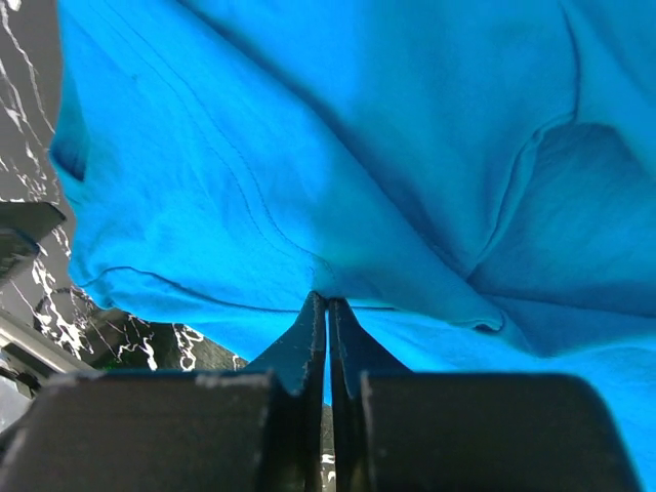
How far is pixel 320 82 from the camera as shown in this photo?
0.123m

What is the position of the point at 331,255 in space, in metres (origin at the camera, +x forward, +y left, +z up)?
(0.139, 0.000, -0.002)

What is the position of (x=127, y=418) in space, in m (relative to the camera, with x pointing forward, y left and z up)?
(0.032, 0.016, -0.014)

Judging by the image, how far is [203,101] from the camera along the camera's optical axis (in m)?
0.135

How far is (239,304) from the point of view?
18.5 cm

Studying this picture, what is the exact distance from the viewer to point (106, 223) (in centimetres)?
18.8

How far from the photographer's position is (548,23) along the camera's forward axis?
0.093 m

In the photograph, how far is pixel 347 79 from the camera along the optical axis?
0.119 m

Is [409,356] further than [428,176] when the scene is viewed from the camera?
Yes

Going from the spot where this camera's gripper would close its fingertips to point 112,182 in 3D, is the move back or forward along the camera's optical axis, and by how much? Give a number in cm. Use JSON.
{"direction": "forward", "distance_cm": 2.8}

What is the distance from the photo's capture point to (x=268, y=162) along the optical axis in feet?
0.447

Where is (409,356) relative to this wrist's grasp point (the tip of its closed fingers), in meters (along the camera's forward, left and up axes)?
(0.010, -0.033, -0.023)

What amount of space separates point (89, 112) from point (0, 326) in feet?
1.179

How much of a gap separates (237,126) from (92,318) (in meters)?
0.236

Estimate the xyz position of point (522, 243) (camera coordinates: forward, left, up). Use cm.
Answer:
(12.0, -5.7, 0.2)

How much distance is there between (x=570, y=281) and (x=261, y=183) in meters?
0.104

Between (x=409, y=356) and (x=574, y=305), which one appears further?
(x=409, y=356)

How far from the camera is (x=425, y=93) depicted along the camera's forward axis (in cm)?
11.1

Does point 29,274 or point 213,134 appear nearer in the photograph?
point 213,134

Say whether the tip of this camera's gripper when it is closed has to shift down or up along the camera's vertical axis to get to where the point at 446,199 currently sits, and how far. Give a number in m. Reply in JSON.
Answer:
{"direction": "up", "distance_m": 0.035}

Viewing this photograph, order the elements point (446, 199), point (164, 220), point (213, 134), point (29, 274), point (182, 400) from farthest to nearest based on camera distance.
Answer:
point (29, 274) → point (164, 220) → point (213, 134) → point (446, 199) → point (182, 400)

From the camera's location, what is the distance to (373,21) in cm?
10.9

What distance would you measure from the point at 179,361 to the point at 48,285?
0.129 meters

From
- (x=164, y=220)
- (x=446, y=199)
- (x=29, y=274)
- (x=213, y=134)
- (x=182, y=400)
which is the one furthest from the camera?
(x=29, y=274)

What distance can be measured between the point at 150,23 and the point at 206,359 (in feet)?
0.612

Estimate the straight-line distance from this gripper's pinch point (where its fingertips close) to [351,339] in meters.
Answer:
0.051
